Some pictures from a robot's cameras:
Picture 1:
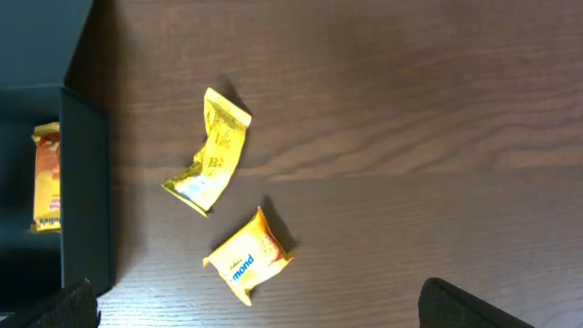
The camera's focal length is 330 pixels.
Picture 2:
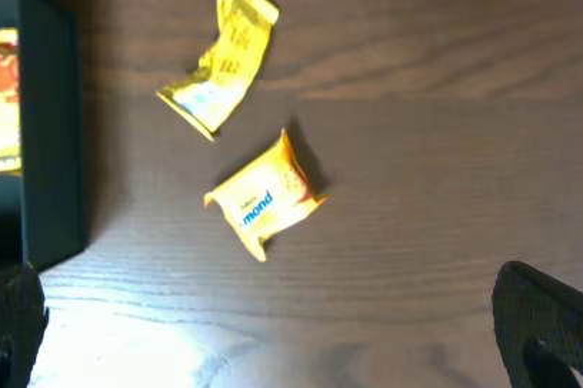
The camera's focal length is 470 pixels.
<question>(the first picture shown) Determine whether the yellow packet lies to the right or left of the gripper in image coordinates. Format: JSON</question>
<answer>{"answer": "left"}</answer>
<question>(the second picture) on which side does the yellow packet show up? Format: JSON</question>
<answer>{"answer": "left"}</answer>
